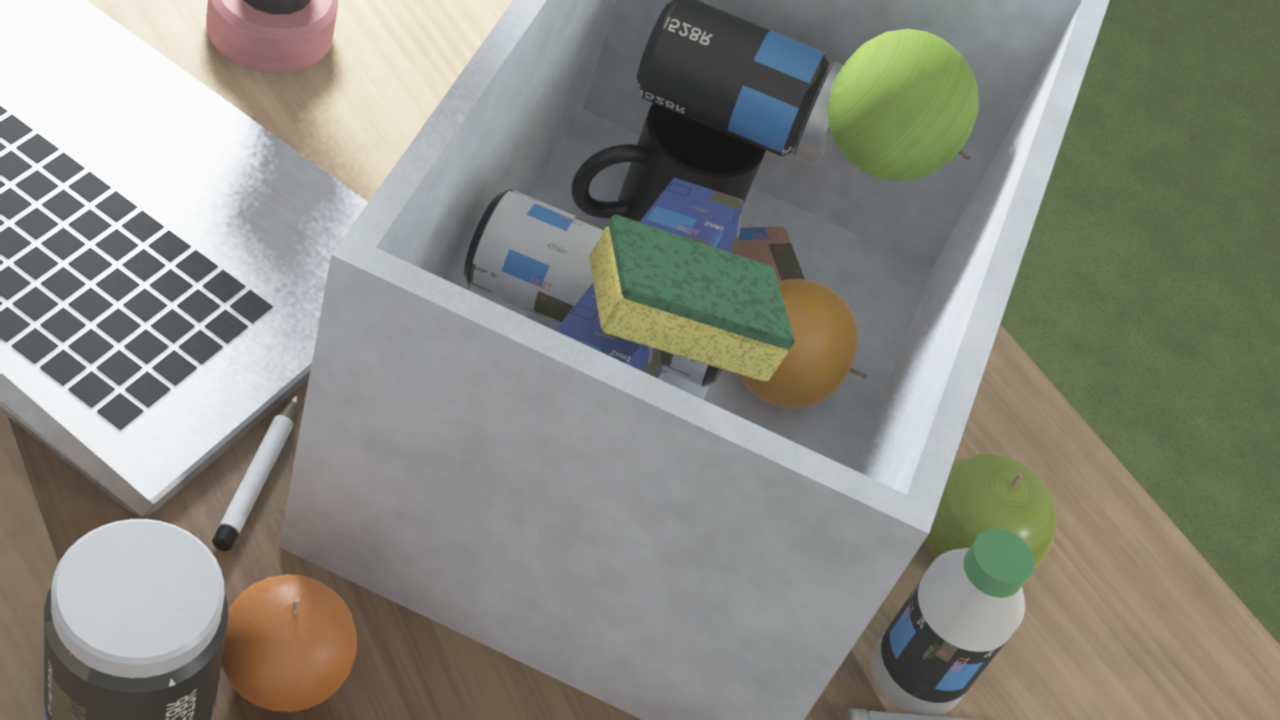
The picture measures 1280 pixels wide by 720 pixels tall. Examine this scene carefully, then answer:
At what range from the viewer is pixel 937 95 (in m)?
0.928

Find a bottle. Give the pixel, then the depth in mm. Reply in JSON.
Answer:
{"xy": [953, 624], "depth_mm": 880}

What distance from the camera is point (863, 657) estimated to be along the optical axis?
0.954 meters

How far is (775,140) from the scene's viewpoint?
1.003 metres

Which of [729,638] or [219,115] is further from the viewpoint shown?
[219,115]

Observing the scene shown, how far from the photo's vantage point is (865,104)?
93.4cm

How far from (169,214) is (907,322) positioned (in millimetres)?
425

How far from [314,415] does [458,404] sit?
80 millimetres

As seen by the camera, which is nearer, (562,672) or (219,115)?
(562,672)

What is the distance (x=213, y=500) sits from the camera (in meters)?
0.916

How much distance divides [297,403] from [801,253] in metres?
0.323

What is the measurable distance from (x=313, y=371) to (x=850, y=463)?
344 millimetres

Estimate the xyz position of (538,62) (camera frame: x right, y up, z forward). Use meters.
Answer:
(-0.050, 0.146, 0.920)

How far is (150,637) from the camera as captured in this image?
0.744 meters

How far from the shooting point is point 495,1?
46.87 inches

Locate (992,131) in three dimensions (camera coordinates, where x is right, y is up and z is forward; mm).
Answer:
(197, 128, 1046)

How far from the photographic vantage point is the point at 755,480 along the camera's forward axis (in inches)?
29.33

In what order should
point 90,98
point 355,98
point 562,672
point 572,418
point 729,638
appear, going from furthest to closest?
point 355,98 > point 90,98 > point 562,672 > point 729,638 > point 572,418

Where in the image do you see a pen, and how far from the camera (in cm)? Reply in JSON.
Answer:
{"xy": [254, 479], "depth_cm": 91.7}
